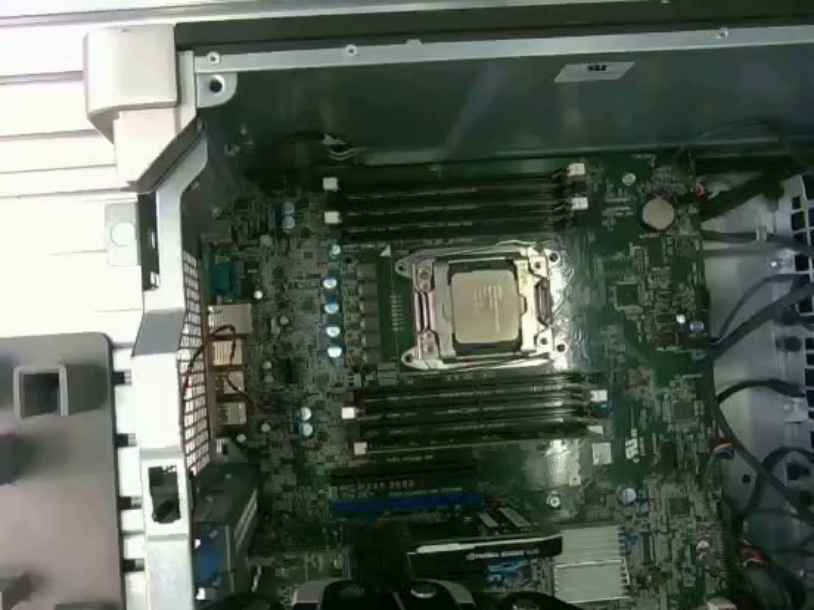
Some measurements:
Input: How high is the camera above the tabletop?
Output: 36.8 centimetres
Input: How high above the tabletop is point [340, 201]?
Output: 2.0 centimetres
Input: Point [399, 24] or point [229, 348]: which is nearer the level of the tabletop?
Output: point [229, 348]
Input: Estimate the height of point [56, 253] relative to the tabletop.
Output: 0.0 centimetres
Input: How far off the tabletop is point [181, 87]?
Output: 16.2 centimetres
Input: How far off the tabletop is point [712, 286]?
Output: 0.0 centimetres
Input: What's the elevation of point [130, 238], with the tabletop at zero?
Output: 14.8 centimetres
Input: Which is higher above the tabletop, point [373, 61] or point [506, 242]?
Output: point [373, 61]
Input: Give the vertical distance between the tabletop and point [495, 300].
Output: 1.7 centimetres
